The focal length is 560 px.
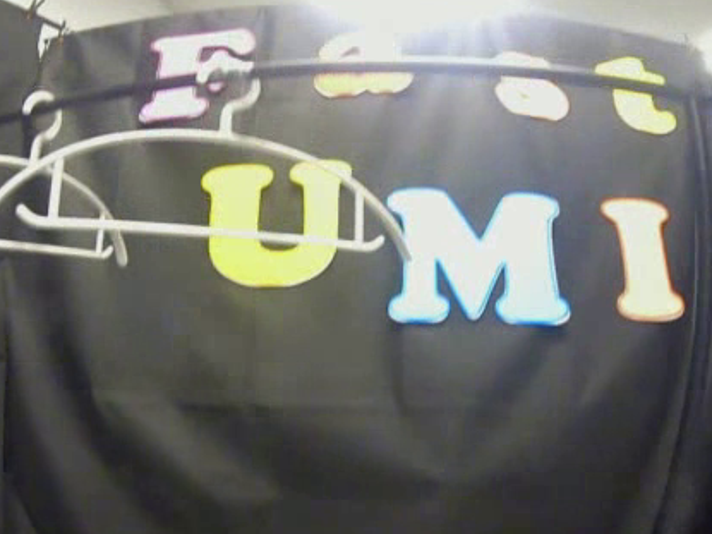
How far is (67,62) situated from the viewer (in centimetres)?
125.1

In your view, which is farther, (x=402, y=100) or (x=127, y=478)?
(x=402, y=100)

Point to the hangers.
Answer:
[78,196]

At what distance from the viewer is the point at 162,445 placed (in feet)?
3.200

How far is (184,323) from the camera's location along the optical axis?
3.455ft

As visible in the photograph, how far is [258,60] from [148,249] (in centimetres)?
57.9

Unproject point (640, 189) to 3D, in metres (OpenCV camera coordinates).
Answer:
(0.623, -0.224, 1.096)

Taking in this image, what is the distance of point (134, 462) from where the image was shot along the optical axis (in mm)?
966

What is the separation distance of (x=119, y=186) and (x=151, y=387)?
1.713 feet

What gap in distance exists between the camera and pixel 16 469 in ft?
3.143

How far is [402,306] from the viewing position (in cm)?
103.2

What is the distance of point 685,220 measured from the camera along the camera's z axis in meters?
1.070

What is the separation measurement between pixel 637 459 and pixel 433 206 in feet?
2.304

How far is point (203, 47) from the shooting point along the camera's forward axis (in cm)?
124.9

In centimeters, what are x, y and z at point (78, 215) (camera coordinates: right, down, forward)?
(-61.3, -15.9, 113.2)

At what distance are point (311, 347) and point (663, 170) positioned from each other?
91.1 centimetres

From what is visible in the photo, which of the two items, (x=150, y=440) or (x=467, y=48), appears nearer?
(x=150, y=440)
